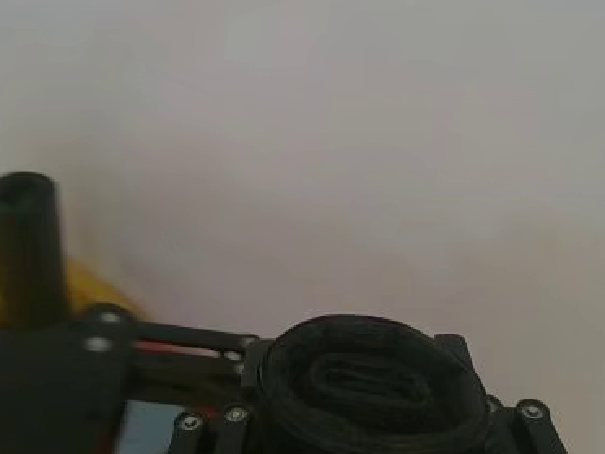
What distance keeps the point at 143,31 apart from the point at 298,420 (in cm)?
26.9

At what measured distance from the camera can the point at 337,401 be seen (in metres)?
0.127

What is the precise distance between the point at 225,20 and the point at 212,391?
0.618 feet

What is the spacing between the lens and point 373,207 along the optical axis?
28.5 centimetres

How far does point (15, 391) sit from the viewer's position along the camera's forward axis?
15.5 cm

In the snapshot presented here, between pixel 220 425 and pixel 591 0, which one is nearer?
pixel 220 425

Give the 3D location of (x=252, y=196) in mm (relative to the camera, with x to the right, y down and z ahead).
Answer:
(-25, -16, 331)

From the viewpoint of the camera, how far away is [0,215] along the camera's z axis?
0.356 metres

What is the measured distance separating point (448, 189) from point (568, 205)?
0.048 metres

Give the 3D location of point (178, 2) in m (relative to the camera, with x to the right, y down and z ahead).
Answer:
(-0.060, -0.108, 0.313)

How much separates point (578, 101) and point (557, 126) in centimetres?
1.1

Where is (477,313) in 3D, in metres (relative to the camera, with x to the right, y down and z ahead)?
(0.075, 0.037, 0.270)

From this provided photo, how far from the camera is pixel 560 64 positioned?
0.702ft

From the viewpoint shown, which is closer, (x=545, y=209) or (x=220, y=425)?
(x=220, y=425)

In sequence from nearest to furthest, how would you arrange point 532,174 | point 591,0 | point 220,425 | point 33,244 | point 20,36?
point 220,425 → point 591,0 → point 532,174 → point 33,244 → point 20,36

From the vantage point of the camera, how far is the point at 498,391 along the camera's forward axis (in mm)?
278

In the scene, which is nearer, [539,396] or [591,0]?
[591,0]

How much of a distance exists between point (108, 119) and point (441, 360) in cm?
30.0

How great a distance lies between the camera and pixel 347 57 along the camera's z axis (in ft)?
0.869

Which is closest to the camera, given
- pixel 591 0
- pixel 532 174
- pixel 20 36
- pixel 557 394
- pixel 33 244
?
pixel 591 0

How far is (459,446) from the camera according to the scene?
0.371 feet

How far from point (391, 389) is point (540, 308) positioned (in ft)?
0.467

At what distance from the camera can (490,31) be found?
0.737 feet
